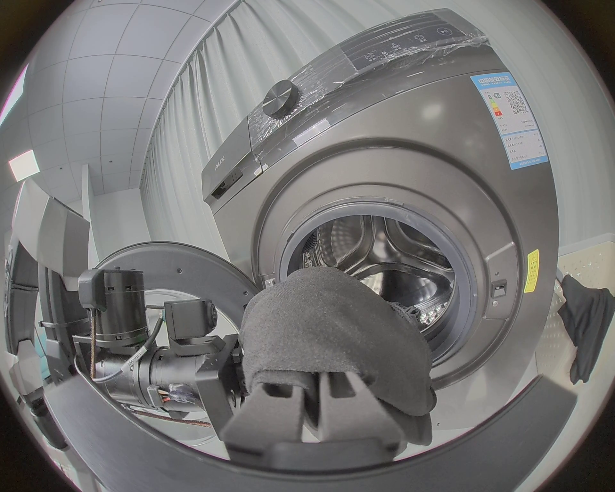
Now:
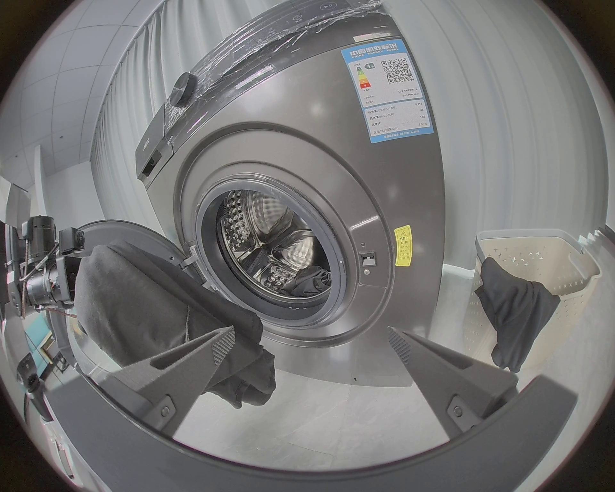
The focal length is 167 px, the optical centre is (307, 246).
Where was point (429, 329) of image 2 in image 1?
[531, 355]
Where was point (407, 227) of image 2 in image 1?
[537, 251]
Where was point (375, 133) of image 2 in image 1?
[513, 159]
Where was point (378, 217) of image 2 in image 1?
[513, 243]
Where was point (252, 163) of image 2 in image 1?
[378, 184]
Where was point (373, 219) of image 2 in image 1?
[509, 245]
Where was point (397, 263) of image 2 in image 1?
[525, 290]
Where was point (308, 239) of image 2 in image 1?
[380, 274]
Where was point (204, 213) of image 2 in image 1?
[299, 242]
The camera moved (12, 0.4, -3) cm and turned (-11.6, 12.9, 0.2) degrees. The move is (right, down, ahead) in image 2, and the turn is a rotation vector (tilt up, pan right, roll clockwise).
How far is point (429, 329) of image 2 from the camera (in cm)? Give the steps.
Match in image 1: (531, 355)
Lens distortion: too large to triangulate
Depth ≈ 22.5 cm
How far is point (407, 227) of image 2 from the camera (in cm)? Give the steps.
Match in image 1: (537, 251)
Lens distortion: too large to triangulate
Depth ≈ 17.1 cm
